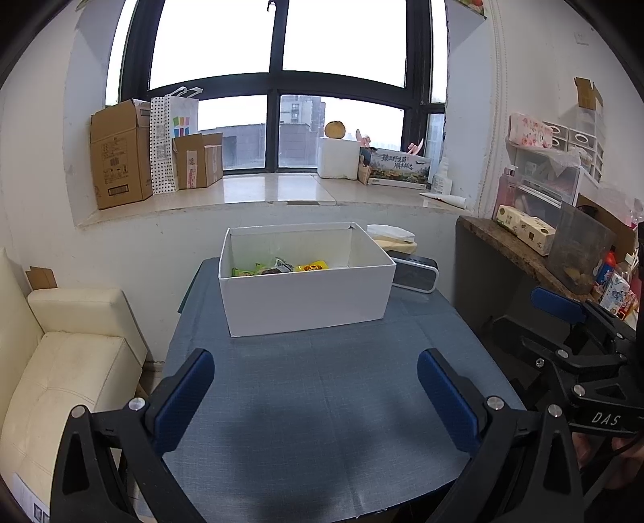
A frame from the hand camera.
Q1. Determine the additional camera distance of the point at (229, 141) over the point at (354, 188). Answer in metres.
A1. 0.142

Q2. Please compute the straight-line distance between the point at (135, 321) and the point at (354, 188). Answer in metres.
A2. 0.988

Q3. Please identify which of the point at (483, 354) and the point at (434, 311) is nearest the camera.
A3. point at (483, 354)

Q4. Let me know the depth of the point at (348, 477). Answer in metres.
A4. 0.216

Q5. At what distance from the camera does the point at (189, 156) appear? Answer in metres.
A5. 0.748

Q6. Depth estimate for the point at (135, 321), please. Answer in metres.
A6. 0.765

